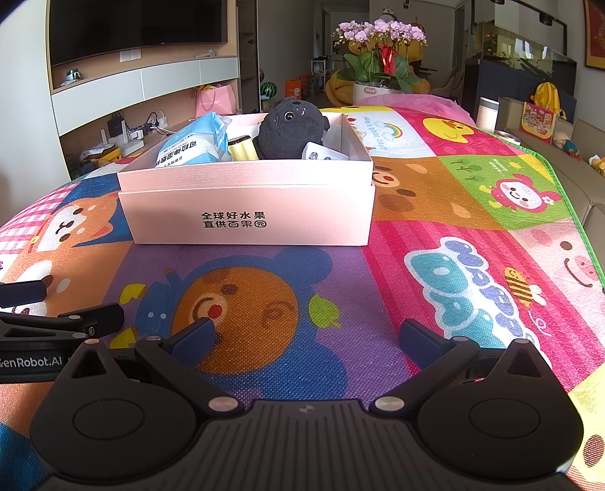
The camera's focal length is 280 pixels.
<question>Which has the larger depth value, the blue wipes pack @ (x=197, y=142) or the yellow cylinder @ (x=242, y=148)?</question>
<answer>I'd go with the yellow cylinder.</answer>
<question>quick q: the white canister @ (x=488, y=113) under 1500 millimetres from the cam?</question>
<answer>yes</answer>
<question>Which one is closer to the lens, the black plush toy @ (x=291, y=127) or the pink box @ (x=246, y=215), in this image?</question>
<answer>It's the pink box.</answer>
<question>i need the depth for the surface at (x=379, y=350)</question>
<answer>The camera is 143 millimetres from the surface at (x=379, y=350).</answer>
